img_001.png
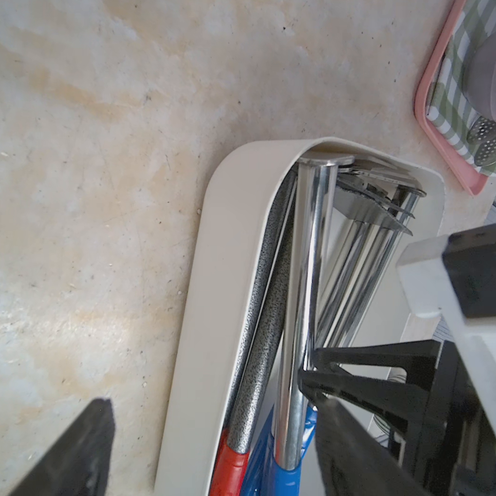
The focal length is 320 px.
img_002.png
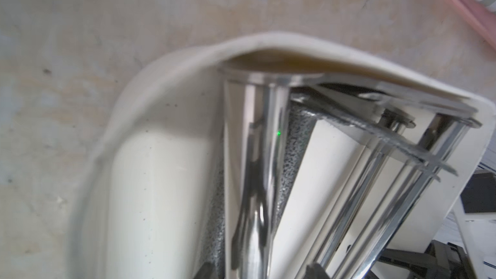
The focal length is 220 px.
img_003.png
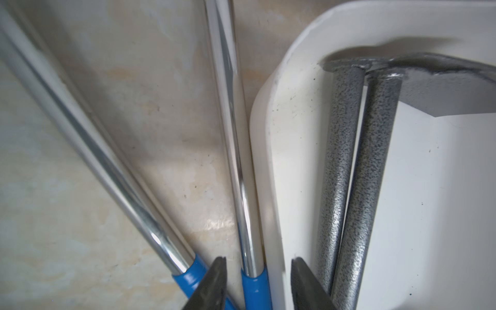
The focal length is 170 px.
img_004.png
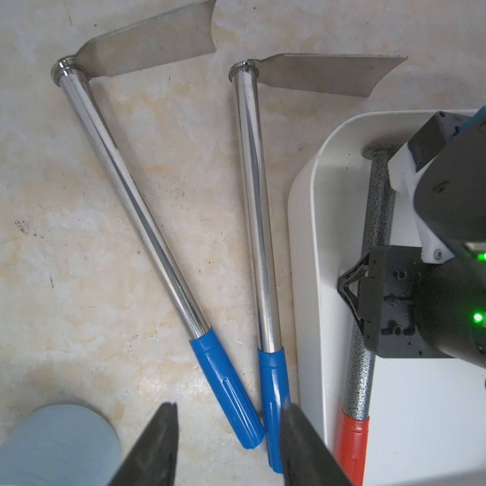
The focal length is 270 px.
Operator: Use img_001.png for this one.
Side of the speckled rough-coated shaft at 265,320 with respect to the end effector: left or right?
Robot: Right
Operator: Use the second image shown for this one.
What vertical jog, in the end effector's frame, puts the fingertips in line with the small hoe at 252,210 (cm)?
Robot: Up by 3.5 cm
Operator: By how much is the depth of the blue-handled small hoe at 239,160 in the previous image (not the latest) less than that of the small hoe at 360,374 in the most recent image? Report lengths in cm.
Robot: 11.0 cm
